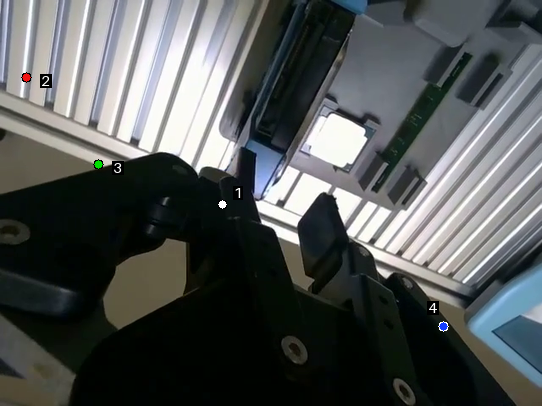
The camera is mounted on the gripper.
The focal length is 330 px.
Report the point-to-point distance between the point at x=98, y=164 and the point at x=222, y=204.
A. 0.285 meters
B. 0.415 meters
A
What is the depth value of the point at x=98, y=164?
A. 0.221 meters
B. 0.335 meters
B
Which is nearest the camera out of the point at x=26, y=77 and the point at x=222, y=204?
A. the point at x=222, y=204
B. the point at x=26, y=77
A
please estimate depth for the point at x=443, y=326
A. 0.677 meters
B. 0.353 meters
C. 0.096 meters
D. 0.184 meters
C
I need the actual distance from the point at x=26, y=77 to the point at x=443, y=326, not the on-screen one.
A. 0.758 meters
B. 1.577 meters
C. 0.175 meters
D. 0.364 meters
D
